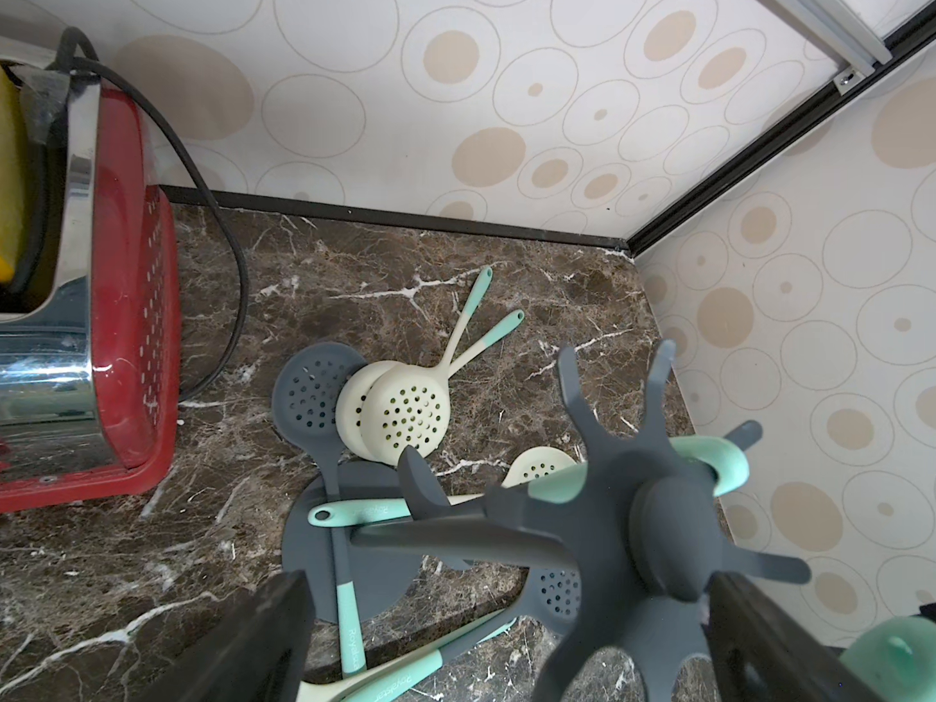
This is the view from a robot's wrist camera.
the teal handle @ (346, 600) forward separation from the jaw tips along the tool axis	19.3 centimeters
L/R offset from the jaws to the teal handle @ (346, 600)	14.7 centimeters to the left
